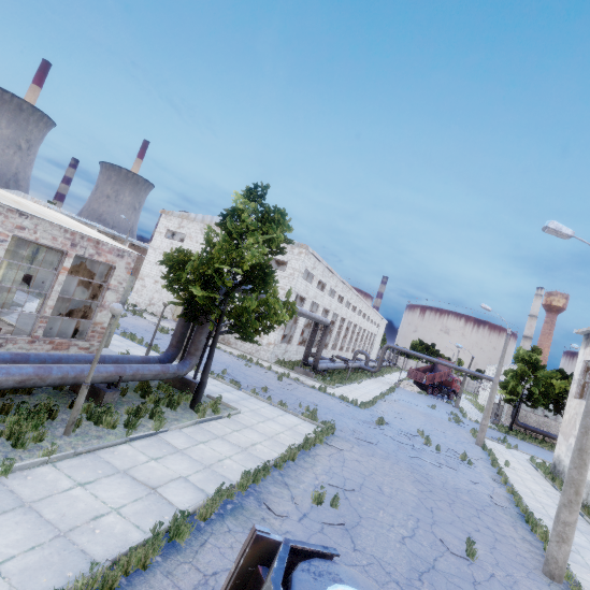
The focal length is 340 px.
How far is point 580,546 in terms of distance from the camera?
12.4 m

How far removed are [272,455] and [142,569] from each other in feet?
20.7

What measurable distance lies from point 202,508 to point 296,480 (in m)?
3.78

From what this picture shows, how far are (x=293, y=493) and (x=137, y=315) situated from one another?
92.0 feet

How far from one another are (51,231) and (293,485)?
11.1m

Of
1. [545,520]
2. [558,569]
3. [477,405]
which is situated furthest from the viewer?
[477,405]

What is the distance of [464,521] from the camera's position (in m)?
11.3

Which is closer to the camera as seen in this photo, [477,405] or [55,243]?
[55,243]

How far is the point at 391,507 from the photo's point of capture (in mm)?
10661

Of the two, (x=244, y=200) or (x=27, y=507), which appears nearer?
(x=27, y=507)

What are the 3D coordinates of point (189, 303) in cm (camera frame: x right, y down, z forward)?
(-386, 31, 1291)

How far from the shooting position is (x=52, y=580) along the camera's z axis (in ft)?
16.8

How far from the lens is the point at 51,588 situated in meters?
5.02

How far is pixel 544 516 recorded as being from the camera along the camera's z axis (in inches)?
563

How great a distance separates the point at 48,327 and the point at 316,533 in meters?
12.9

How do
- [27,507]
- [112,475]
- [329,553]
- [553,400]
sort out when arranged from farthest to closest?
[553,400] > [112,475] > [27,507] > [329,553]

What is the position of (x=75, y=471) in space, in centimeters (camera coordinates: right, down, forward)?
(-468, 377, 770)

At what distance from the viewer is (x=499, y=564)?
9.31 metres

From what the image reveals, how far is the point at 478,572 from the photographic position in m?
8.64

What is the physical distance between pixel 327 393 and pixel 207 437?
15.4 m

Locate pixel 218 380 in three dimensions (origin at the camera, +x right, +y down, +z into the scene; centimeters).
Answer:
(-413, 469, 1913)

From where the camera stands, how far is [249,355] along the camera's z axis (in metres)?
32.1

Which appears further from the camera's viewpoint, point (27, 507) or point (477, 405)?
point (477, 405)
